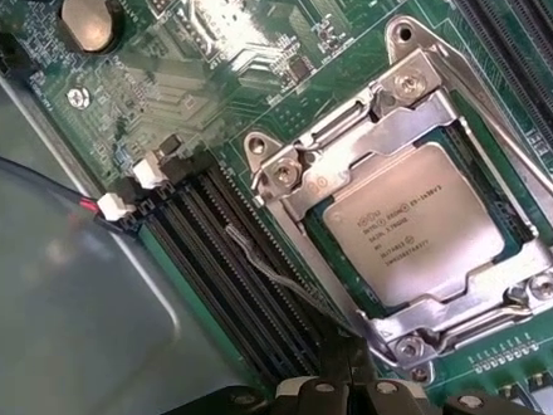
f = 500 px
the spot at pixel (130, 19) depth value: 16.8 centimetres
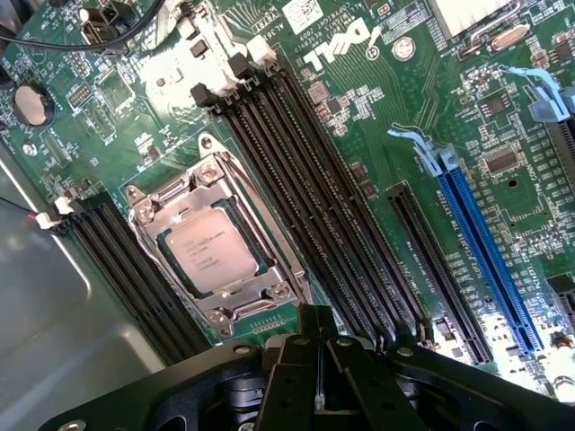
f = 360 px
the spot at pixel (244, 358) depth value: 10.1 centimetres
